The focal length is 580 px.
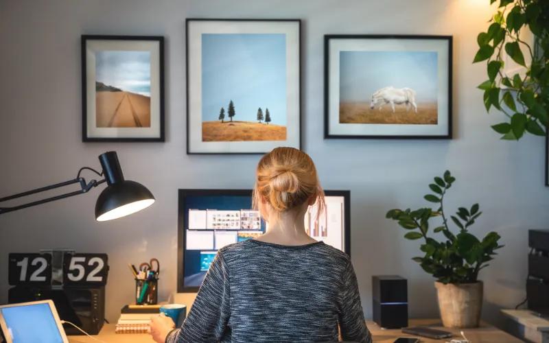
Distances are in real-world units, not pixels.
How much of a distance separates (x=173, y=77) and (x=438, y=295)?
1381mm

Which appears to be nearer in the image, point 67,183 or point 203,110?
point 67,183

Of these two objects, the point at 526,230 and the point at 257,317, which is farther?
the point at 526,230

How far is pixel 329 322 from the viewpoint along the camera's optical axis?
1.41 meters

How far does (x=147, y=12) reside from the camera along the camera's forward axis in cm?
243

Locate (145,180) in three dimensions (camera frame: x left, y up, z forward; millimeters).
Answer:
(538, -36, 2422)

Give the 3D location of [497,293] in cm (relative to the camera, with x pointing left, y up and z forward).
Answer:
(-96, -53, 251)

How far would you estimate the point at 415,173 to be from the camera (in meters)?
2.49

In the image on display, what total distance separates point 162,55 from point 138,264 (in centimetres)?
87

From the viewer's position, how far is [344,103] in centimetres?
244

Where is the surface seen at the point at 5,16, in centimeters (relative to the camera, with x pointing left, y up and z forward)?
(110, 64, 239)

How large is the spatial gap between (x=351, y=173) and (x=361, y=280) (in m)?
0.45

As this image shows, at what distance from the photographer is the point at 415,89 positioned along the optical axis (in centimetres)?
246

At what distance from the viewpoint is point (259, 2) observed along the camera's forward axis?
8.02ft

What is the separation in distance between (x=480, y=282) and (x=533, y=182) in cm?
58

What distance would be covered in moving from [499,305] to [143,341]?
1.51m

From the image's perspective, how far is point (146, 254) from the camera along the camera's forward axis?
2.42 metres

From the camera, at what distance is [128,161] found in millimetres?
2420

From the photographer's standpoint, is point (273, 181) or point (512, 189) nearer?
point (273, 181)

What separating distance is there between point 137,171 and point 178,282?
0.52 m

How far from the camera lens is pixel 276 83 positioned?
95.3 inches

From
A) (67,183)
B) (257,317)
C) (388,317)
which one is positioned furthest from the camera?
(388,317)

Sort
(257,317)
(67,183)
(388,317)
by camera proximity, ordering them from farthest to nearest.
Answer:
1. (388,317)
2. (67,183)
3. (257,317)
